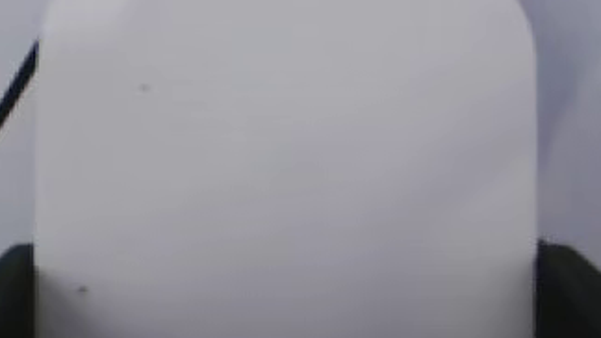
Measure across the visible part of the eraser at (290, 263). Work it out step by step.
Actual size ≈ 5.9 cm
Opposite edges: (34, 260), (533, 266)
Apparent size = √((533 - 34)² + (266 - 260)²) = 499 px
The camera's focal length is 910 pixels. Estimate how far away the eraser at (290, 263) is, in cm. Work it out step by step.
Distance = focal length · actual size / apparent size = 910 · 5.9 / 499 = 10.8 cm
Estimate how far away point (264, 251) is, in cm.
10.9
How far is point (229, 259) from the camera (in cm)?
10.8
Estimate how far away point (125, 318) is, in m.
0.107
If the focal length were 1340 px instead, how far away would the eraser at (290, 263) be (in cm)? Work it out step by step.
Distance = focal length · actual size / apparent size = 1340 · 5.9 / 499 = 15.8 cm
